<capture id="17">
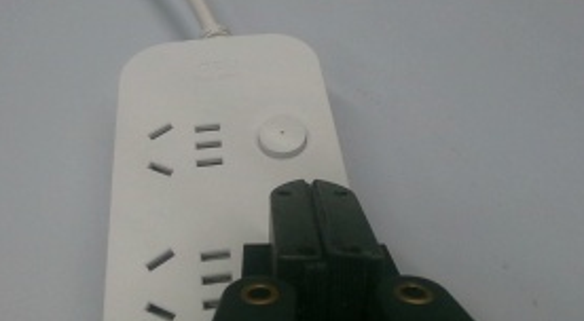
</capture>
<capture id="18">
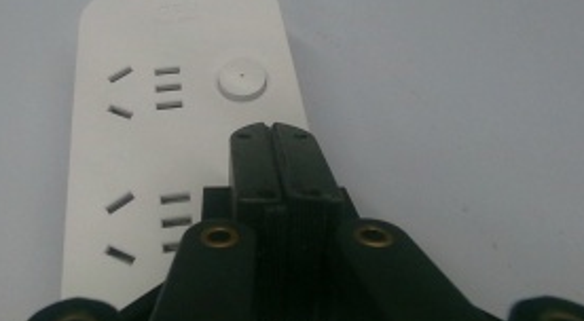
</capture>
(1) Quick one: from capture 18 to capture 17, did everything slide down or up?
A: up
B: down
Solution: B
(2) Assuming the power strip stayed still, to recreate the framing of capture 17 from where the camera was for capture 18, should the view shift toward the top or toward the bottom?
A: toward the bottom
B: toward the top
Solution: B
